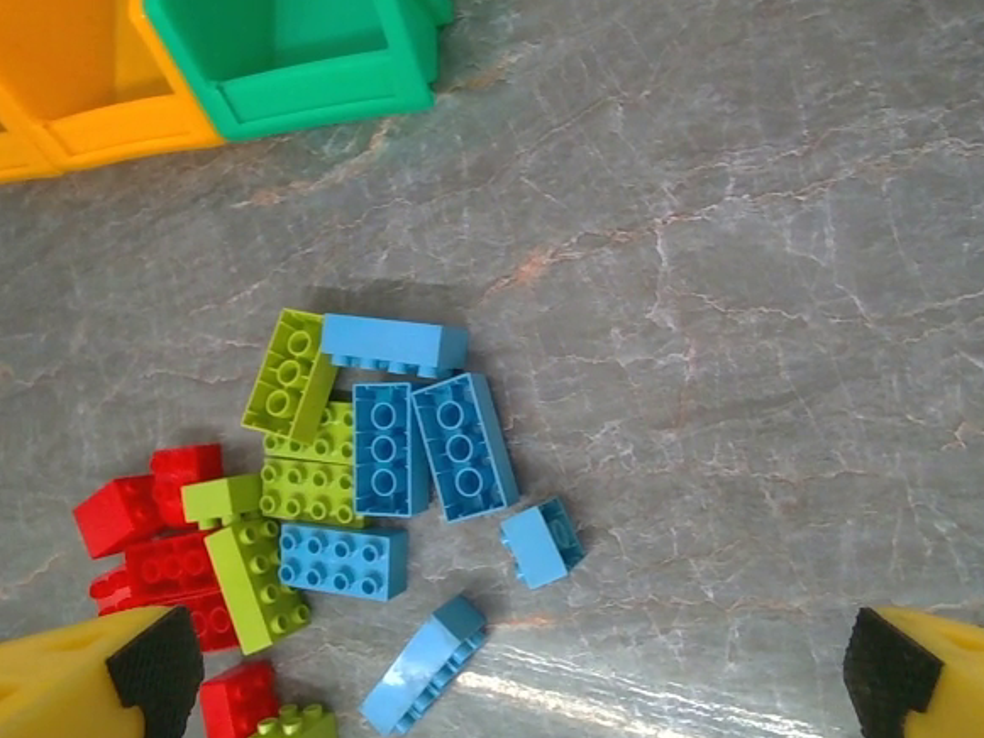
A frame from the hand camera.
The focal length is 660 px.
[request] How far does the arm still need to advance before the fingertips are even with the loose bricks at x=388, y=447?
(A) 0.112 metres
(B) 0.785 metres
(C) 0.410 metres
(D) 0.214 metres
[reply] D
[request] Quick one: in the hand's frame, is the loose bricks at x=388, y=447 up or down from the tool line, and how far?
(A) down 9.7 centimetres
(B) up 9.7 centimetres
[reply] A
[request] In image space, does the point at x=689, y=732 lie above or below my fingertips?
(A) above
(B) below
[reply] B
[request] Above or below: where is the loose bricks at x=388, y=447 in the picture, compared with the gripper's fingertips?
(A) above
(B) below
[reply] A
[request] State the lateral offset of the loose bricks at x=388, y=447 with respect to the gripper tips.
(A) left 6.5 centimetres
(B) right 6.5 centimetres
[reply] A
